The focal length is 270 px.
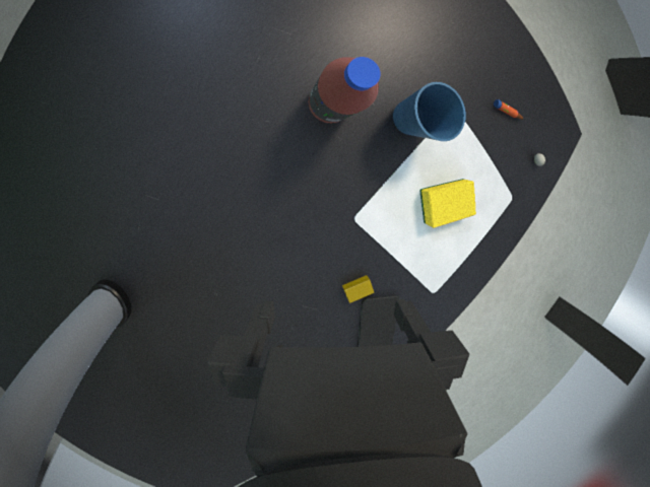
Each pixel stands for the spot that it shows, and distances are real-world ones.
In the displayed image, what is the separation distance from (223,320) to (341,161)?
0.324 m

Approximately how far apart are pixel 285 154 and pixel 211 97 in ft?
0.452

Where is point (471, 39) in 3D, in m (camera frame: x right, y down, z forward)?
(0.262, -0.365, 0.339)

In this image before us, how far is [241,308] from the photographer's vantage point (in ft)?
1.424

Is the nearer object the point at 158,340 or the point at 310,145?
the point at 310,145

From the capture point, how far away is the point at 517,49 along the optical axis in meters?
0.352

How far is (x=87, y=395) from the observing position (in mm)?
450

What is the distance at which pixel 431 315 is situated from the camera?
0.509m

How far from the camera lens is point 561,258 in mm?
1692

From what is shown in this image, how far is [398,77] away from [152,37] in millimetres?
384

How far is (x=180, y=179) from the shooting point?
350mm

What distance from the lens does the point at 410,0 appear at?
0.306 meters

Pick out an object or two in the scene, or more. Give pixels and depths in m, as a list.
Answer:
- ball [539,159]: 0.416 m
- bottle [344,88]: 0.227 m
- cup [432,112]: 0.351 m
- marker [507,110]: 0.379 m
- block [358,288]: 0.436 m
- sponge [448,202]: 0.397 m

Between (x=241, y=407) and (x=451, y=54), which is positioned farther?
(x=241, y=407)

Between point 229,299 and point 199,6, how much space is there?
47.4 centimetres

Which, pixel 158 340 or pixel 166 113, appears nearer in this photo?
pixel 166 113

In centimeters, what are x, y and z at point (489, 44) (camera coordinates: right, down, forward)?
(30.5, -37.1, 34.5)

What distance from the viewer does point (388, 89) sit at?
1.171 ft
